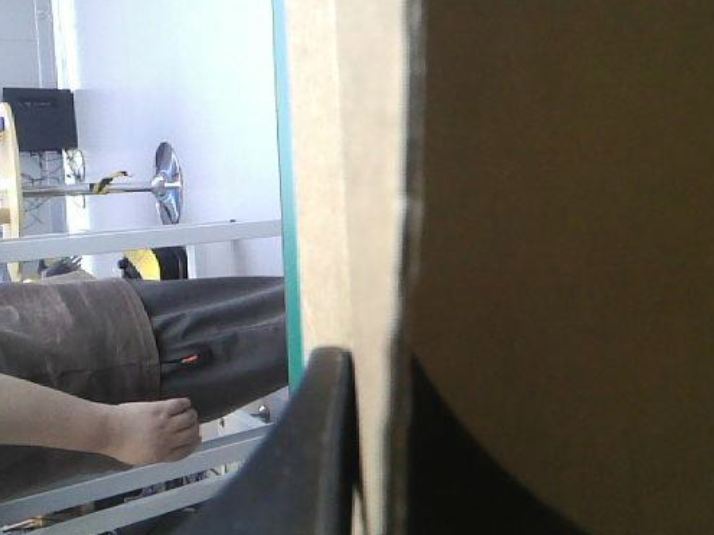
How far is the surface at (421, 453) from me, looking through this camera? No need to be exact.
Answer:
Depth: 83 mm.
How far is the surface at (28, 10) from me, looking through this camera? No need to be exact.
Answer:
Depth: 3623 mm.
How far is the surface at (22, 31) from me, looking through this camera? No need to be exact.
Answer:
Depth: 3601 mm.
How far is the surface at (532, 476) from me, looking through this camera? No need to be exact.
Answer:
Depth: 136 mm.
